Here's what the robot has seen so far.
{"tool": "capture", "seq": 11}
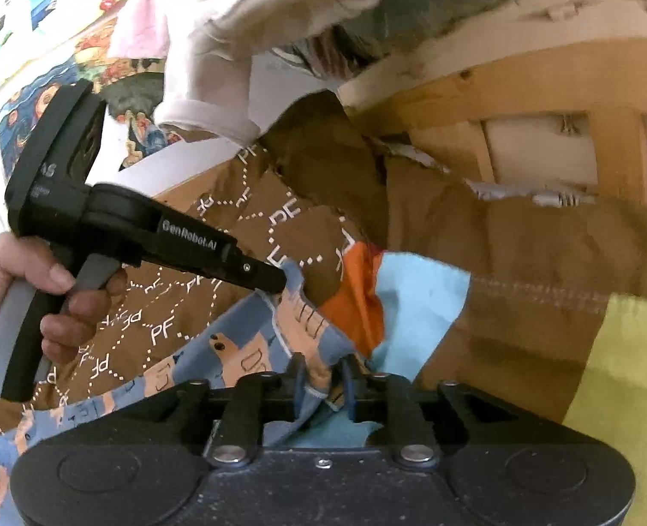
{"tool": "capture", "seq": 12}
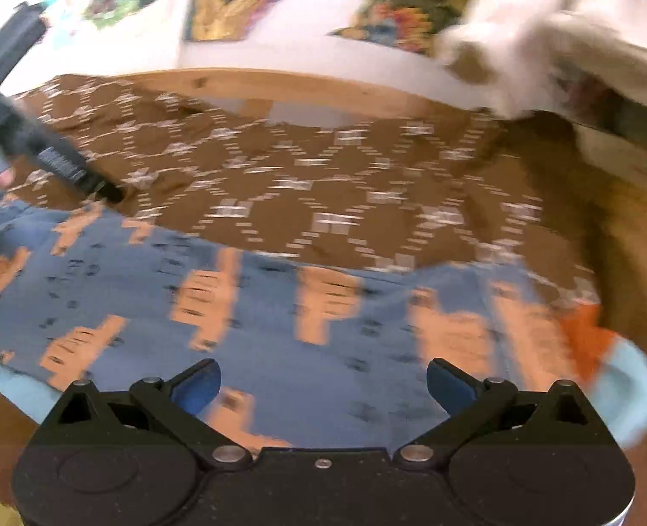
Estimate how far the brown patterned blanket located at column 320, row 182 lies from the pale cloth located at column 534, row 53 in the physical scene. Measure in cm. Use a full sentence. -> The real-world distance between the pale cloth located at column 534, row 53 and the brown patterned blanket located at column 320, row 182 is approximately 27.4 centimeters.
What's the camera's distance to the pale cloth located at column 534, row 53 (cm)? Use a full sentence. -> As far as I can tell, the pale cloth located at column 534, row 53 is 20.8 centimeters from the camera.
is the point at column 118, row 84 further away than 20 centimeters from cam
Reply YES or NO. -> YES
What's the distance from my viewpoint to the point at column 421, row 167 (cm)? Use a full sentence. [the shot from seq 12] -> The camera sees the point at column 421, row 167 at a depth of 35.0 centimeters.
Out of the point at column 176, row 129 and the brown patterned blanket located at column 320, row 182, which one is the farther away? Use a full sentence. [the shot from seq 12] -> Of the point at column 176, row 129 and the brown patterned blanket located at column 320, row 182, the more distant from the viewpoint is the point at column 176, row 129.
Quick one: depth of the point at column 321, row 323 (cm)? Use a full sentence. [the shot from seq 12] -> The scene depth at the point at column 321, row 323 is 22.7 centimeters.
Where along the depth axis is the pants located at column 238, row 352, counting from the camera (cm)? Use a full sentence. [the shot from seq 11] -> From the lens, the pants located at column 238, row 352 are about 22.5 centimeters away.
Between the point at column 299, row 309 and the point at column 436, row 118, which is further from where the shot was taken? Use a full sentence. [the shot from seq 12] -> Seen from the camera, of the point at column 436, row 118 and the point at column 299, row 309 the further one is the point at column 436, row 118.
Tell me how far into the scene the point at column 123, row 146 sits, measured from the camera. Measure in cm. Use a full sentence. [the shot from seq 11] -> From the lens, the point at column 123, row 146 is about 52.6 centimeters away.
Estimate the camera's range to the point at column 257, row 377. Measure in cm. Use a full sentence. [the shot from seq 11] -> The scene depth at the point at column 257, row 377 is 9.2 centimeters.
